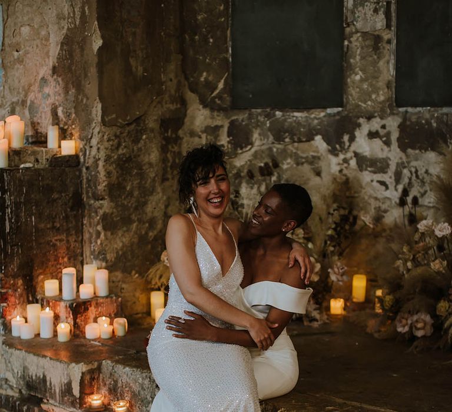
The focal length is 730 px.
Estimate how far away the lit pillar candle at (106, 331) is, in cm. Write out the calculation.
Edges: (106, 324), (106, 339)
Physical size ≈ 8.1 cm
Apparent size = 339 - 324 = 15 px
Depth = focal length * physical size / apparent size = 730 * 8.1 / 15 = 394.2 cm
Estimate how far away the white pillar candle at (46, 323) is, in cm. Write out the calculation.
Edges: (46, 307), (47, 338)
Physical size ≈ 16.6 cm
Apparent size = sqrt((47 - 46)^2 + (338 - 307)^2) = 31 px
Depth = focal length * physical size / apparent size = 730 * 16.6 / 31 = 390.9 cm
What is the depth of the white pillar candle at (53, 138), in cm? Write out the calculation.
Edges: (53, 125), (53, 149)
Physical size ≈ 13.3 cm
Apparent size = 149 - 125 = 24 px
Depth = focal length * physical size / apparent size = 730 * 13.3 / 24 = 404.5 cm
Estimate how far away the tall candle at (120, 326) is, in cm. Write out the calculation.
Edges: (120, 317), (120, 336)
Physical size ≈ 10.5 cm
Apparent size = 336 - 317 = 19 px
Depth = focal length * physical size / apparent size = 730 * 10.5 / 19 = 403.4 cm
